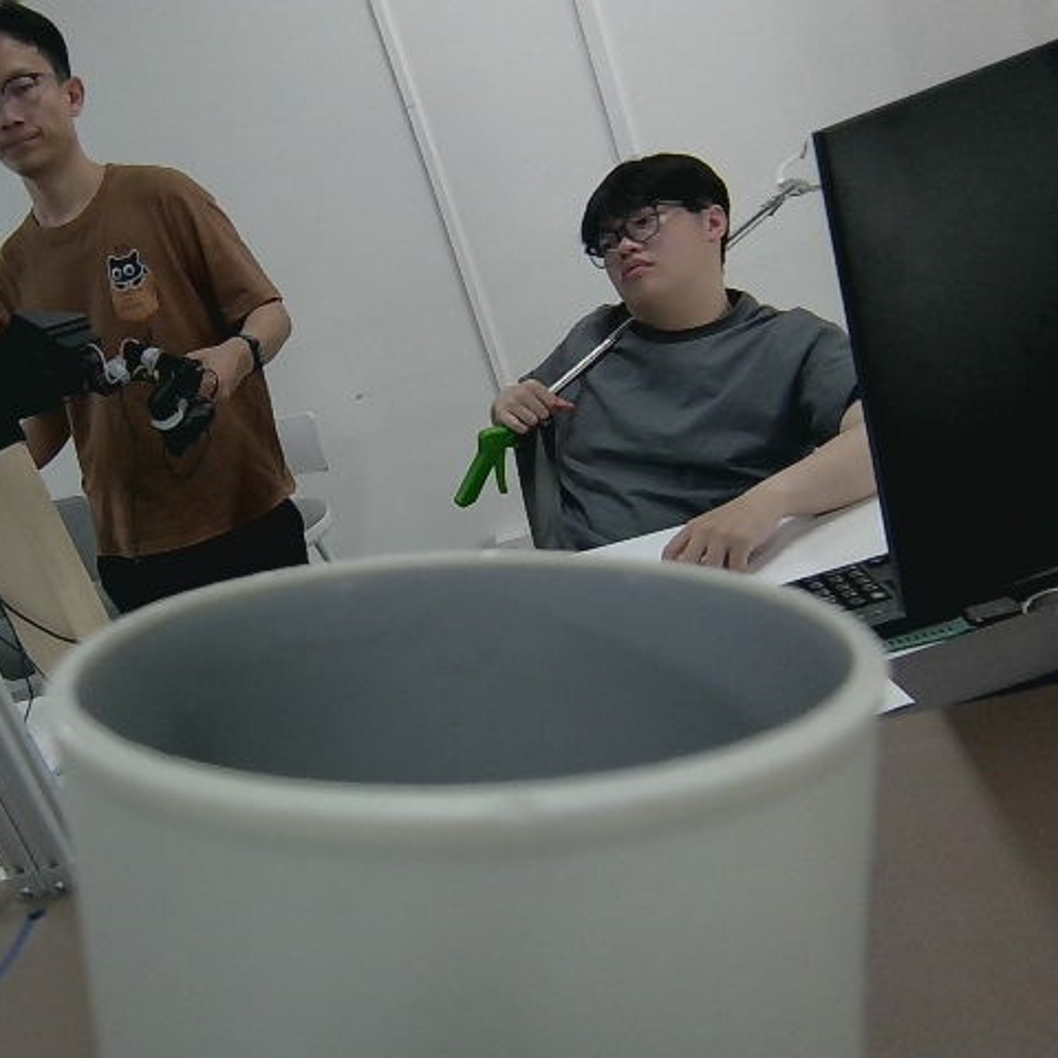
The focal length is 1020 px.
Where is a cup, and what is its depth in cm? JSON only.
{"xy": [497, 803], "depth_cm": 7.0}
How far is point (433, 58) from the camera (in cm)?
231.3
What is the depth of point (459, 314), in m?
2.50
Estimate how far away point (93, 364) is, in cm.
138.9
